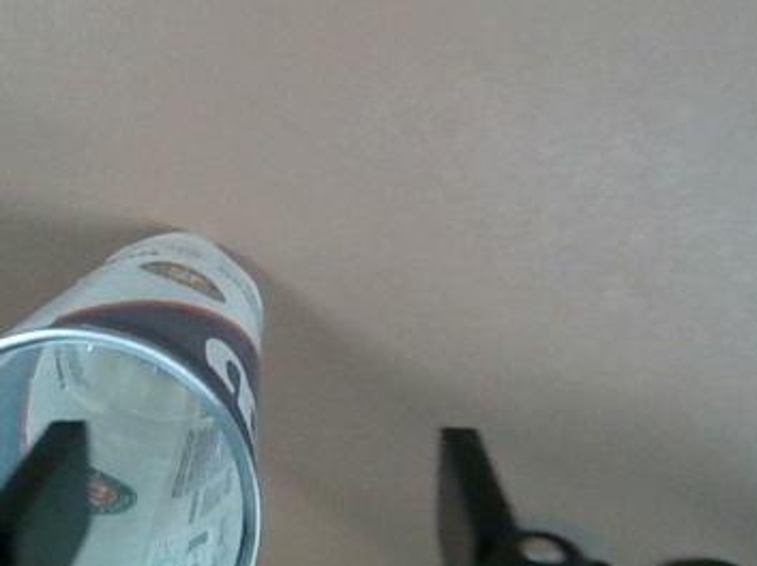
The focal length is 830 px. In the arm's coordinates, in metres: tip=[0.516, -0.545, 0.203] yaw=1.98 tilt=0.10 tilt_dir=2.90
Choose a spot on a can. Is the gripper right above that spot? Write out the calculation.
Can: at (144, 352)
Going straight down, the gripper lands at: (264, 458)
Error right in the image: about -0.026 m
Error up in the image: about 0.022 m
Image right, in the arm's axes = (cos(yaw), sin(yaw)) = (cos(1.98), sin(1.98)) = (-0.398, 0.917)
Image up, in the arm's axes = (-sin(yaw), cos(yaw)) = (-0.917, -0.398)
Move = error right * image right + error up * image up = -0.026 * (-0.398, 0.917) + 0.022 * (-0.917, -0.398) = (-0.010, -0.033) m
New position = tip + move = (0.516, -0.545) + (-0.010, -0.033) = (0.506, -0.578) m
Distance to move = sqrt((-0.010)^2 + (-0.033)^2) = 0.034 m
Lined up (within 0.02 m)? 0.034 >= 0.02, so no
